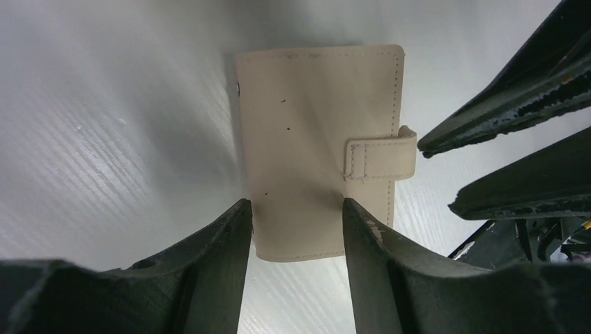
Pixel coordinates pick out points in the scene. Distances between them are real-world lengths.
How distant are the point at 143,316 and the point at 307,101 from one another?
104 millimetres

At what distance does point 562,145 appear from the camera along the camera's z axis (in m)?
0.088

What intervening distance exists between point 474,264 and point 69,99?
1.008ft

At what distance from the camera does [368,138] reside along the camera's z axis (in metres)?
0.143

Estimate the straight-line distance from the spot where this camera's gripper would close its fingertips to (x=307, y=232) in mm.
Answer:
17

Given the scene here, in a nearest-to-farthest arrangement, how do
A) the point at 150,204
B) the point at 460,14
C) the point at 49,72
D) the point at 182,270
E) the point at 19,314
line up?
the point at 19,314 < the point at 182,270 < the point at 49,72 < the point at 150,204 < the point at 460,14

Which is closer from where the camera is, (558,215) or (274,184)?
(558,215)

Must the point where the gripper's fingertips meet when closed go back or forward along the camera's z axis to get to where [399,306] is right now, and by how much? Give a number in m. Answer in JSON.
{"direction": "back", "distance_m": 0.086}

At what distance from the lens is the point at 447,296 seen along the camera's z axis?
0.150 ft

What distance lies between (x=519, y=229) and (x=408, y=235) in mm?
134

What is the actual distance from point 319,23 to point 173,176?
109 millimetres

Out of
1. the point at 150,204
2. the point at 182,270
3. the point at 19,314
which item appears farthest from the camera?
the point at 150,204

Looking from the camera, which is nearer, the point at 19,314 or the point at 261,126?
the point at 19,314

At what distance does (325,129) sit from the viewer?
0.139 metres

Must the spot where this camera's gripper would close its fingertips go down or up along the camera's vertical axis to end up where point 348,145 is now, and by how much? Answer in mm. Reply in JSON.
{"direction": "up", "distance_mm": 29}

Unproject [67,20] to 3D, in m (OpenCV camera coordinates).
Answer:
(-0.092, -0.058, 0.118)

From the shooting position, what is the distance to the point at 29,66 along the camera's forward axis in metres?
0.116

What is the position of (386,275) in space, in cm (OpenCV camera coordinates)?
(2.1, 2.6, 7.3)

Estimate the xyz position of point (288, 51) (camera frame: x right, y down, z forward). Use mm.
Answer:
(-5, -50, 128)

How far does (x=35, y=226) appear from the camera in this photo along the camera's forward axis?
0.423 ft

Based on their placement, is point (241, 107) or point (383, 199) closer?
point (241, 107)

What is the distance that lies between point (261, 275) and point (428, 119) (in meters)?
0.150

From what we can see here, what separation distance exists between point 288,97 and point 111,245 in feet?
0.359

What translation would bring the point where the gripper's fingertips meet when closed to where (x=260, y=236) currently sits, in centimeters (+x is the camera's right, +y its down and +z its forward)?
(-1.9, 1.6, 0.5)

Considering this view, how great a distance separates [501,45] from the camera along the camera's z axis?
218mm

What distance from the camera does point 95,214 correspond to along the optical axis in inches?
5.39

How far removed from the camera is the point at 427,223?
0.749 ft
